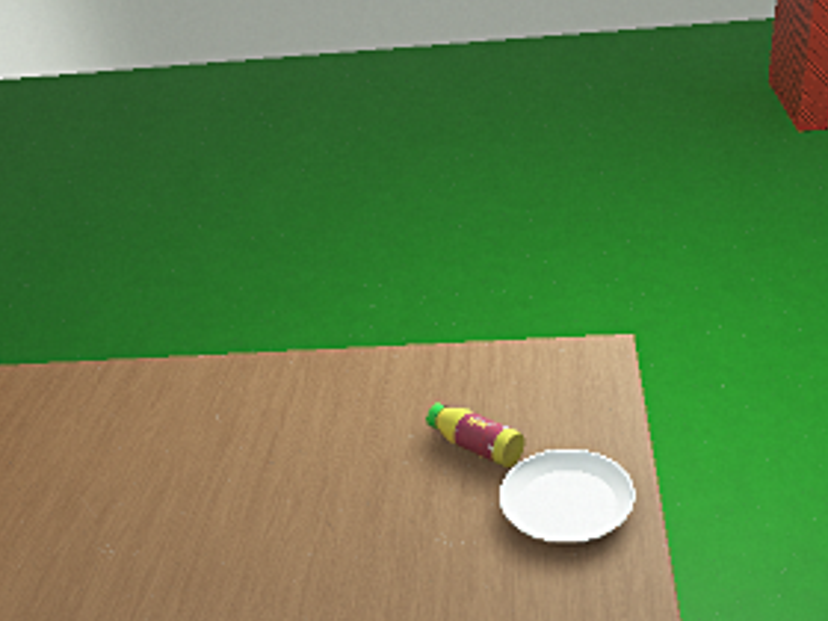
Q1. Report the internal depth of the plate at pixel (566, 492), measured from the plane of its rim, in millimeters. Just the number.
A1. 17

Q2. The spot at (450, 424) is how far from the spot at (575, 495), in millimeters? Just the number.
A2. 171

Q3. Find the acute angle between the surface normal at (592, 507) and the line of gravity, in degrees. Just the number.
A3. 0

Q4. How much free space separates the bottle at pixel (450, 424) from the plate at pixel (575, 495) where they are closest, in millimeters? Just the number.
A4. 16

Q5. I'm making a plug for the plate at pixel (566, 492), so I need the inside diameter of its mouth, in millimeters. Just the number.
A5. 141

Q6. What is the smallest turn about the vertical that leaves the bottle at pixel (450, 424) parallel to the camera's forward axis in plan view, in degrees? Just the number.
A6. 44

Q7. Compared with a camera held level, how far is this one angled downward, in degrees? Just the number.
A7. 31

